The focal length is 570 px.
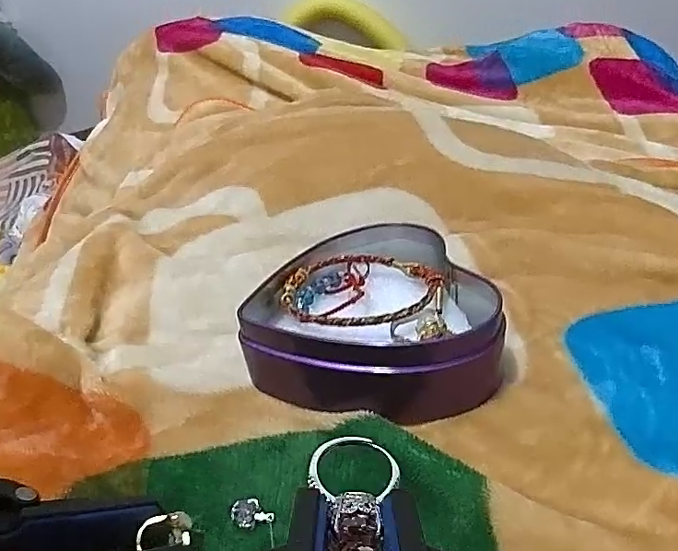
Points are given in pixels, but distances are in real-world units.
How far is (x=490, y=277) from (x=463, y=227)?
52 mm

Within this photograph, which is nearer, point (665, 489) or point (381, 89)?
point (665, 489)

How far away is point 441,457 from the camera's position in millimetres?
170

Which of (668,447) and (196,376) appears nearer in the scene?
(668,447)

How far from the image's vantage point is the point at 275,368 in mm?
213

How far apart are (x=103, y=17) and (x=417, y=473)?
1.71m

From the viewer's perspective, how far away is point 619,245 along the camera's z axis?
26.8 centimetres

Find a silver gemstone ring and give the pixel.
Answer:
[354,496]

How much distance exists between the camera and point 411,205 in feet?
1.06

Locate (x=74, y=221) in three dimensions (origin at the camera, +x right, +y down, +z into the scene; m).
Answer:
(-0.290, -0.068, 0.579)

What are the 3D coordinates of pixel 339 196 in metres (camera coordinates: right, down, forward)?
(0.000, -0.047, 0.337)

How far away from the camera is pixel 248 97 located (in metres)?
0.63

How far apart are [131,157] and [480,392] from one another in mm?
517

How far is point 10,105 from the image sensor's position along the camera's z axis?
1575mm

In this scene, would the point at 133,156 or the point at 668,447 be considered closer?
the point at 668,447

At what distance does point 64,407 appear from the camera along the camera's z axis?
0.752 feet

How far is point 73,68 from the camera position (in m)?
1.59

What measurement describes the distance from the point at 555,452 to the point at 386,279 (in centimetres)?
11.0
